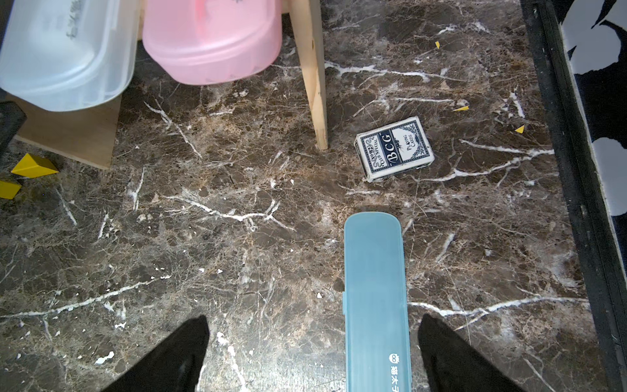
Would the card box go between two walls 20cm apart? Write 1 for yes and 0 for no. -> 1
how far away is the card box from the camera in this shot
Report lengths in centimetres. Number only. -> 30.6
